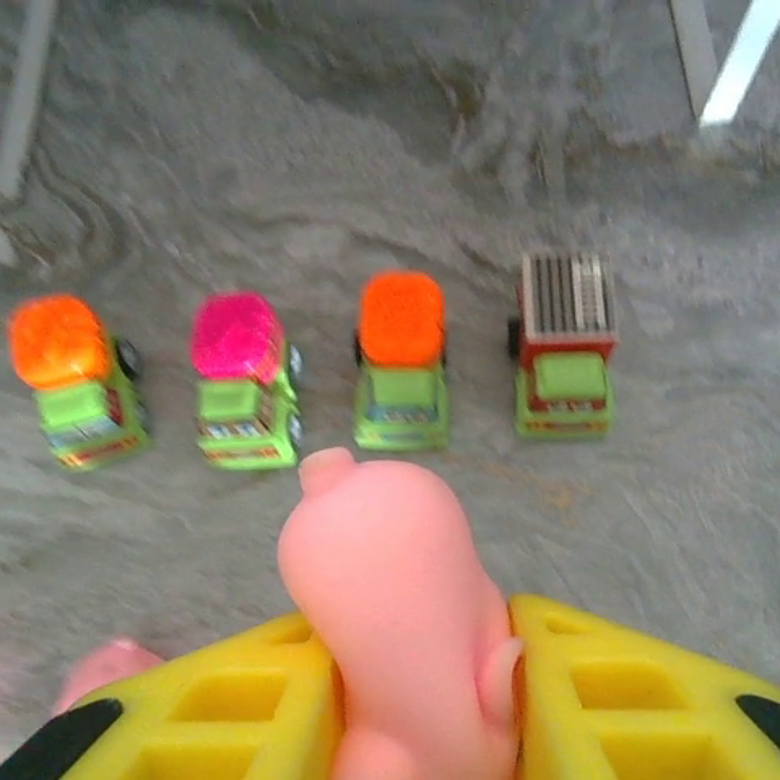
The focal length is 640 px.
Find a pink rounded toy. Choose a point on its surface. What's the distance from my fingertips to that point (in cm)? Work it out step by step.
Where the fingertips would meet: pixel (428, 630), depth ≈ 9.3 cm
Pink rounded toy: pixel (236, 342), depth ≈ 19.0 cm
Forward = object depth − fingertip depth = 19.0 − 9.3 = 9.7 cm
Right of the fingertips ≈ -5.7 cm
Down from the fingertips ≈ -5.0 cm
Total distance = √(forward² + right² + down²) = √(9.7² + (-5.7)² + (-5.0)²) = 12.3 cm
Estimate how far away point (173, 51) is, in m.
0.28
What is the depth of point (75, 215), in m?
0.25
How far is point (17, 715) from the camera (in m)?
0.20
